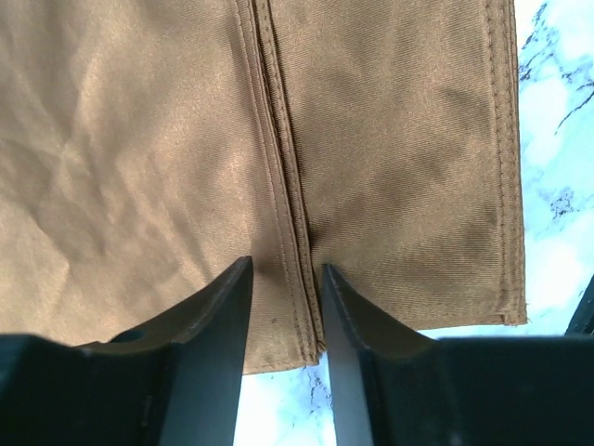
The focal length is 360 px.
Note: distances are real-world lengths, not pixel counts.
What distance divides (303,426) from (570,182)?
0.530ft

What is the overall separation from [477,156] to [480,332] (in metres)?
0.071

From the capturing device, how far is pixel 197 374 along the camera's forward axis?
73 millimetres

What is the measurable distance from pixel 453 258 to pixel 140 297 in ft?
0.472

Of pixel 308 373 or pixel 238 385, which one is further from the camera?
pixel 308 373

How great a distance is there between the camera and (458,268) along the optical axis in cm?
13.6

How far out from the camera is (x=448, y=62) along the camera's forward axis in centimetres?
11.5

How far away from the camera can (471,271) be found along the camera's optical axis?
13.6cm

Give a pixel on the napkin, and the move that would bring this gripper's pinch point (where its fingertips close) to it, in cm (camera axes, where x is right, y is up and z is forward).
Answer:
(139, 139), offset (-6.0, 5.5, 0.2)

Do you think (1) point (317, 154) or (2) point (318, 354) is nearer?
(1) point (317, 154)

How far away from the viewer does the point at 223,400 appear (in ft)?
0.319

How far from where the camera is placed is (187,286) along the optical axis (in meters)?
0.168

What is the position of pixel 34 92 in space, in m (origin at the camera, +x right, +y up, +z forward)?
(-0.116, 0.059, 0.157)

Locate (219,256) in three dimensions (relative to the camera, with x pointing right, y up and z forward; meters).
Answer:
(-0.035, -0.013, 0.160)

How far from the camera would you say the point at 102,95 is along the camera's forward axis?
14.9cm

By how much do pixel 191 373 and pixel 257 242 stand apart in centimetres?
8.6

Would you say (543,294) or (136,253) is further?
(136,253)

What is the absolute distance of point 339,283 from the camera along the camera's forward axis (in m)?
0.115
